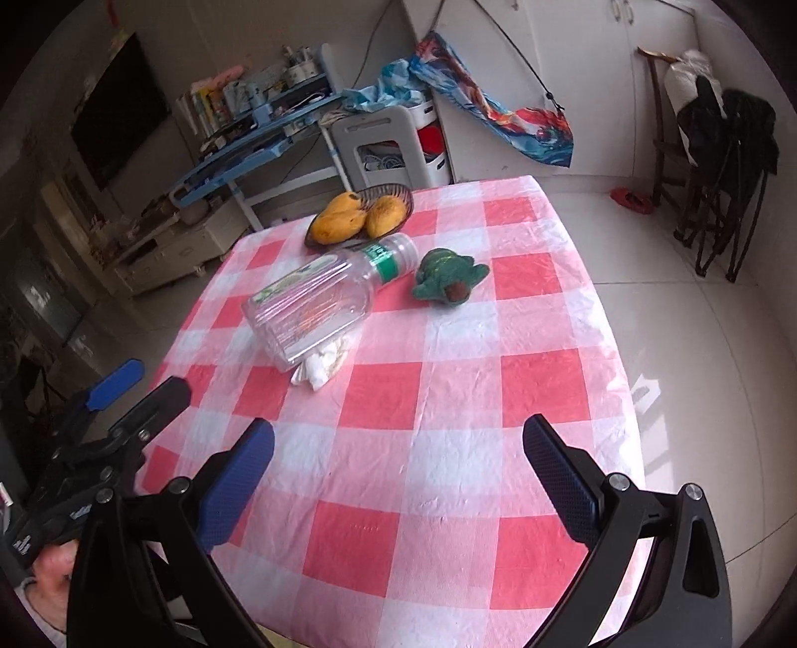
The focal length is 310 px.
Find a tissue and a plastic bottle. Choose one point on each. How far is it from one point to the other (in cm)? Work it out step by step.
Tissue: at (324, 364), depth ≈ 23.7 cm
Plastic bottle: at (319, 307), depth ≈ 22.9 cm
Offset in the image plane ≈ 4.5 cm
Depth offset = 23.7 - 22.9 = 0.8 cm
Straight-line distance = √(offset in the image plane² + depth offset²) = √(4.5² + 0.8²) = 4.6 cm
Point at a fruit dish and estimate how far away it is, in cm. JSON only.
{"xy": [401, 194], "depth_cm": 35.3}
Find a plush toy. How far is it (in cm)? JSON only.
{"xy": [446, 282], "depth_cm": 23.3}
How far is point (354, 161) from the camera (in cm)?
108.5
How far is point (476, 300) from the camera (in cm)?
24.0
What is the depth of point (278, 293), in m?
0.213
